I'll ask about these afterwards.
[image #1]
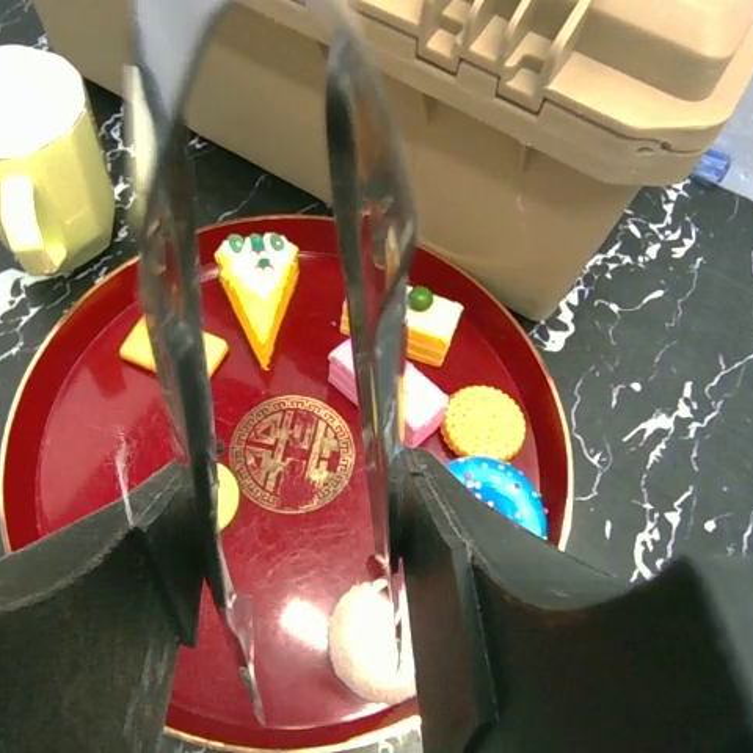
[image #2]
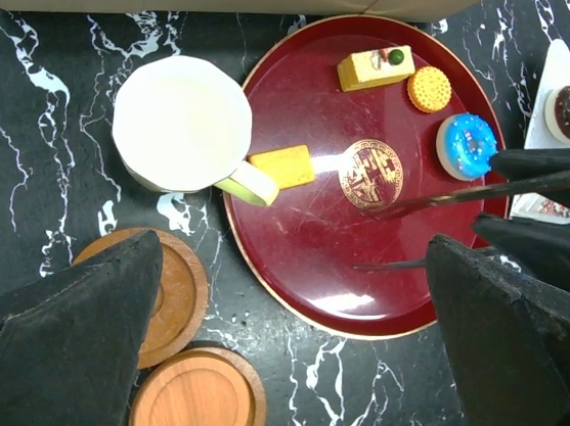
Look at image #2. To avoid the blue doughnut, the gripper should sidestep left.
